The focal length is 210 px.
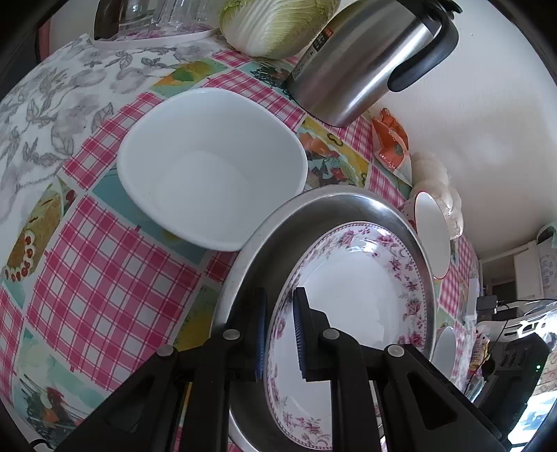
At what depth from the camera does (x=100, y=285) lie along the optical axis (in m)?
0.11

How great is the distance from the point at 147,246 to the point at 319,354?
13.3cm

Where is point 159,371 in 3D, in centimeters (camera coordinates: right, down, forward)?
(-4.0, 4.5, 5.5)

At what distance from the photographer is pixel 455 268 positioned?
37.0cm

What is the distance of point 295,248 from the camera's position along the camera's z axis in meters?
0.12

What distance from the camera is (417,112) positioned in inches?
12.92

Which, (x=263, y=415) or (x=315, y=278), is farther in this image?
(x=315, y=278)

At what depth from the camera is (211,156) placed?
0.558 ft

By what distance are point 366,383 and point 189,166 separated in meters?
0.18

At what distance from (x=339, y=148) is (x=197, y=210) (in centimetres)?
20.3

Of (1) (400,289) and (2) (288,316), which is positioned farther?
(1) (400,289)

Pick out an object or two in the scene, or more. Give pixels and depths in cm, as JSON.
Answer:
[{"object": "square white bowl", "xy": [212, 167], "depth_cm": 16.9}]

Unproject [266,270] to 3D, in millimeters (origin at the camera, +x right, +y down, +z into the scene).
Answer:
(-6, 16, 110)

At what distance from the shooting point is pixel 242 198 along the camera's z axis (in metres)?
0.18

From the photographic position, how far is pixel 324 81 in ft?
0.70

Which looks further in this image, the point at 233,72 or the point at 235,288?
the point at 233,72

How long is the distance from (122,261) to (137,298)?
28mm

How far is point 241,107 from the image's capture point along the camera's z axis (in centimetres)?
13.3
